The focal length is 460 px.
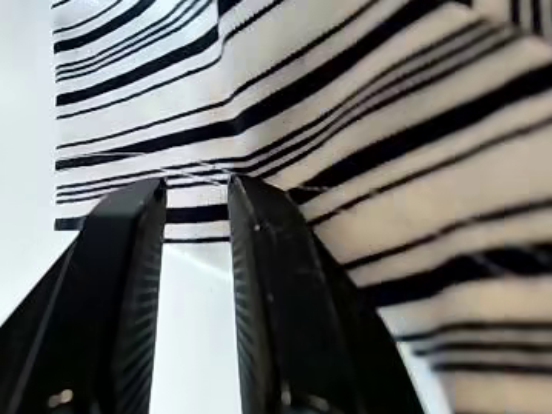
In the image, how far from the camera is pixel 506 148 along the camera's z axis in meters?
0.080

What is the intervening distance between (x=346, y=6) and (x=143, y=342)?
0.226 feet

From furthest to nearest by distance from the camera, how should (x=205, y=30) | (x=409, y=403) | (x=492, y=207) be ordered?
(x=205, y=30)
(x=492, y=207)
(x=409, y=403)

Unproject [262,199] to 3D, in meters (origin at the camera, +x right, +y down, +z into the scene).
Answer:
(-0.003, -0.001, 0.084)

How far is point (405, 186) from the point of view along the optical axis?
3.34 inches

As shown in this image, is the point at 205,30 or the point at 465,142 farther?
the point at 205,30

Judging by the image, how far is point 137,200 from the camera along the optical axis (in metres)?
0.080

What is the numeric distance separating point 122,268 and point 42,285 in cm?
1.1

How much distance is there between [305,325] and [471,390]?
36mm

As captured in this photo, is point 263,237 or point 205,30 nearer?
point 263,237

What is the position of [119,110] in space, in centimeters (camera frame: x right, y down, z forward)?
(-4.8, -3.0, 13.6)

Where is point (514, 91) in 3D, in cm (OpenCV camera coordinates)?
(3.8, -1.9, 8.0)

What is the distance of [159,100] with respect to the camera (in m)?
0.124

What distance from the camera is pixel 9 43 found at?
173 millimetres

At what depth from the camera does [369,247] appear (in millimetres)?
86

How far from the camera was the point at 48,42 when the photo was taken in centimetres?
15.1

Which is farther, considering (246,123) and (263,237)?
(246,123)

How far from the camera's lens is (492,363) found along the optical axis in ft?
0.265

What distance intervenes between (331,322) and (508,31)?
56 millimetres

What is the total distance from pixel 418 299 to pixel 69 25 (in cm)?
13.3

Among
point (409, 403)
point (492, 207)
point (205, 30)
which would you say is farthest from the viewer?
point (205, 30)

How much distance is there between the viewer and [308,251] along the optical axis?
72mm

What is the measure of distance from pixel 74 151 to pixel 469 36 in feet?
0.396
